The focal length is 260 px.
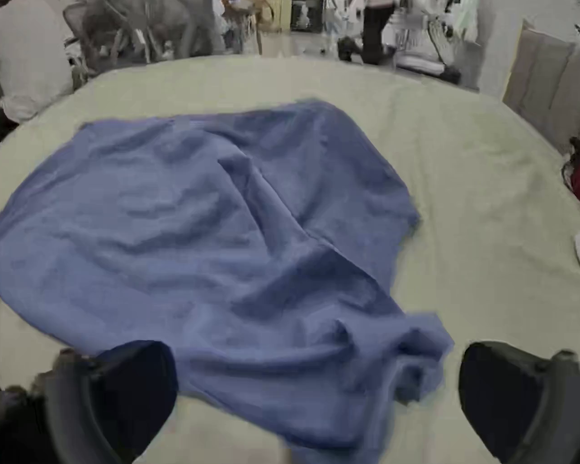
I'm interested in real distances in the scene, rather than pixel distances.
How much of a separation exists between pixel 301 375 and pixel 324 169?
0.218 meters

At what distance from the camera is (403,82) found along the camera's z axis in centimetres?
67.2

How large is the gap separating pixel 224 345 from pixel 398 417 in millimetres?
134

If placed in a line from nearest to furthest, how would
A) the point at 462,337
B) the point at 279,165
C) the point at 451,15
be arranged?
the point at 462,337 < the point at 279,165 < the point at 451,15

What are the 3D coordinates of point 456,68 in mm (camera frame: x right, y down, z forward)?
(1705, -1711, 1928)

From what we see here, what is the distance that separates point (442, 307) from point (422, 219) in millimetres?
108

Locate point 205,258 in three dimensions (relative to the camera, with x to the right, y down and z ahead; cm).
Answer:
(-7.6, 2.4, 22.3)

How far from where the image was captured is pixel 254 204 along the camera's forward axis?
0.829 feet

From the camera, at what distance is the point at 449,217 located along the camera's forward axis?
0.857ft

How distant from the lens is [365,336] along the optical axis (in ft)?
0.492

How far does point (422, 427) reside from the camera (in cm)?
13.0

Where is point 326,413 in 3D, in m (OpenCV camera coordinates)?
(0.020, 0.118, 0.139)

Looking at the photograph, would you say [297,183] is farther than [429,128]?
No

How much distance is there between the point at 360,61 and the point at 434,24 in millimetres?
1231

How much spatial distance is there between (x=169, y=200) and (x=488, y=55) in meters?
3.136

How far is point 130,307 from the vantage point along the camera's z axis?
19.0cm

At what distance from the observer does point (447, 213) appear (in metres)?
0.267

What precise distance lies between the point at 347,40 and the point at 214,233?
363.3cm

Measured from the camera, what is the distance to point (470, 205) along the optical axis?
0.276m

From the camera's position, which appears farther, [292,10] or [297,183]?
[292,10]

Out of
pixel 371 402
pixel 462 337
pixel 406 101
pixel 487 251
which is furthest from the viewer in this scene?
pixel 406 101

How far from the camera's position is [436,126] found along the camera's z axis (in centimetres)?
43.7

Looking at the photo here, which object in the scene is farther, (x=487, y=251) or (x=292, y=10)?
(x=292, y=10)
